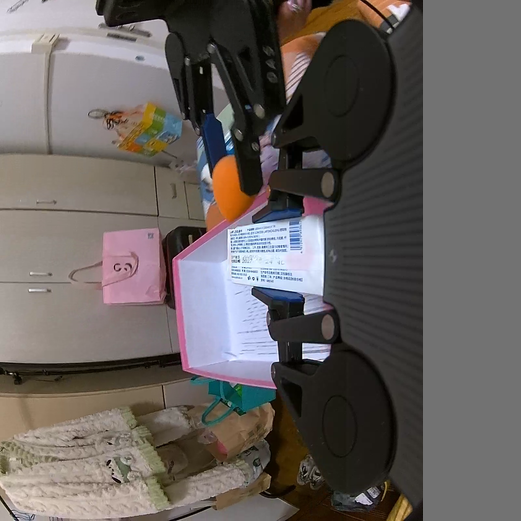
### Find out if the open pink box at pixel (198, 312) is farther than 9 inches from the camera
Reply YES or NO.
YES

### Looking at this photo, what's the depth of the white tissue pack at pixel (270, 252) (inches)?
about 5.3 inches

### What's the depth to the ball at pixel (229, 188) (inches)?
about 6.9 inches

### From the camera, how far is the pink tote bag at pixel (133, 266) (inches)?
about 39.5 inches

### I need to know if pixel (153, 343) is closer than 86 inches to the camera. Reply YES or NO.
YES

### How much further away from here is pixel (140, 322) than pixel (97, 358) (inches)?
about 5.7 inches

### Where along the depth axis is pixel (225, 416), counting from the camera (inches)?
about 35.1 inches

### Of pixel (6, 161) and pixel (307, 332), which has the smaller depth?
pixel (307, 332)

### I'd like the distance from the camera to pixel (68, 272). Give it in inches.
about 37.9 inches

